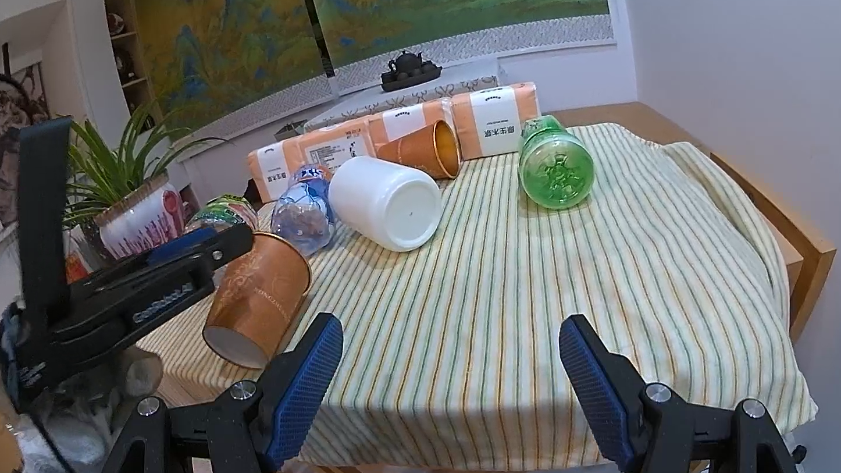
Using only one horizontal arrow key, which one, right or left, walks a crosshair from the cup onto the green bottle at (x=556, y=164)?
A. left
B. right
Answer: B.
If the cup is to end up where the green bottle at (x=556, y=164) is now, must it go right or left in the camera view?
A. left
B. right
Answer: B.
